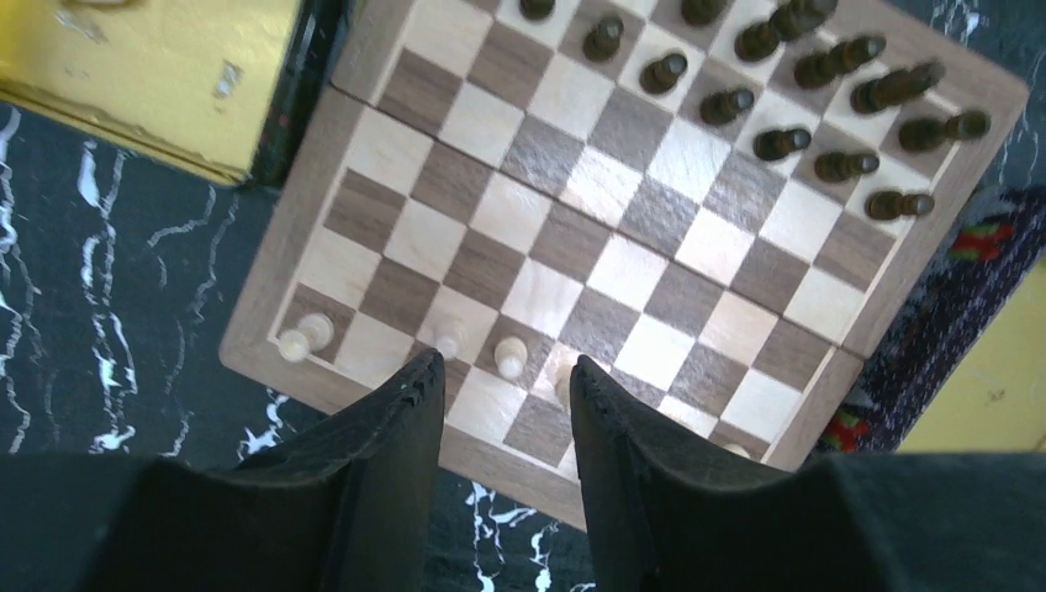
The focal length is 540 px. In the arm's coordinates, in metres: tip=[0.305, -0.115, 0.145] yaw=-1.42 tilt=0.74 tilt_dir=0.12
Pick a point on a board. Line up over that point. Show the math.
Board: at (521, 200)
Spot straight below the gripper: (503, 307)
Error right in the image ~ 0.008 m
Error up in the image ~ 0.050 m
Image right, in the arm's axes = (cos(yaw), sin(yaw)) = (cos(-1.42), sin(-1.42)) = (0.150, -0.989)
Image up, in the arm's axes = (-sin(yaw), cos(yaw)) = (0.989, 0.150)
Move = error right * image right + error up * image up = 0.008 * (0.150, -0.989) + 0.050 * (0.989, 0.150) = (0.051, 0.000) m
Goal = tip + move = (0.305, -0.115) + (0.051, 0.000) = (0.356, -0.115) m
Length of the move = sqrt(0.051**2 + 0.000**2) = 0.051 m
Already lined up (within 0.02 m)? 0.051 >= 0.02, so no
